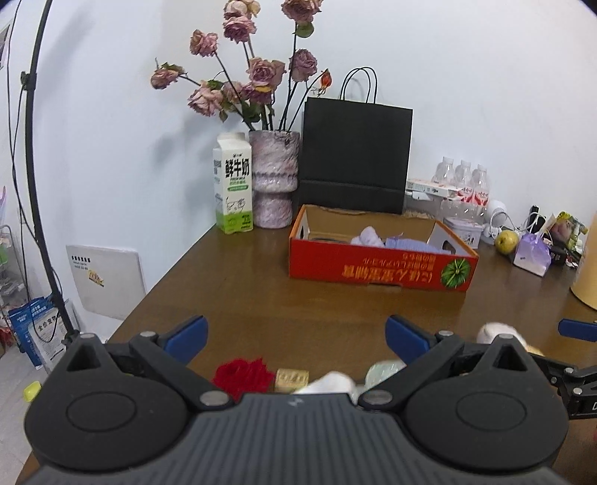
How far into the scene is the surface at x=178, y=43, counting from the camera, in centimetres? approx. 61.1 centimetres
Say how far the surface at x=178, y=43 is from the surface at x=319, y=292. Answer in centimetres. approx. 80.8 centimetres
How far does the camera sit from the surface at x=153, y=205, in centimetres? approx. 81.1 centimetres
